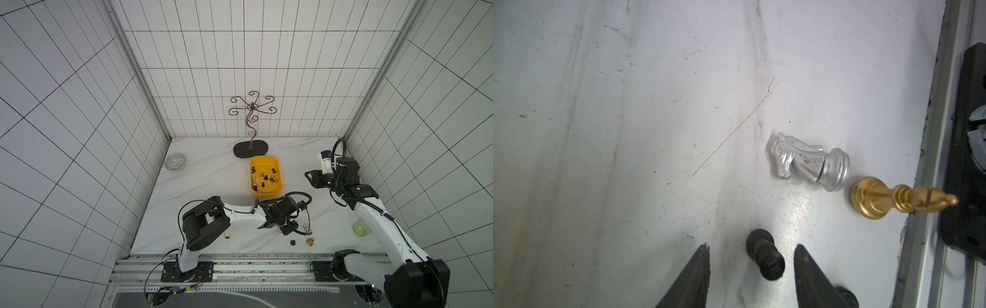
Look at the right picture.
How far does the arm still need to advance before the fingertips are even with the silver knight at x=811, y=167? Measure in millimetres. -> Still 35 millimetres.
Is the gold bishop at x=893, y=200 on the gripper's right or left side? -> right
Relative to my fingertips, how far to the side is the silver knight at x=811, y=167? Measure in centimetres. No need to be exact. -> 4 centimetres right to line up with the silver knight at x=811, y=167.
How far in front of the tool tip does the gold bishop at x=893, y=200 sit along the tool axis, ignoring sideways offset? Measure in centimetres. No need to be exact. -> Something like 2 centimetres.
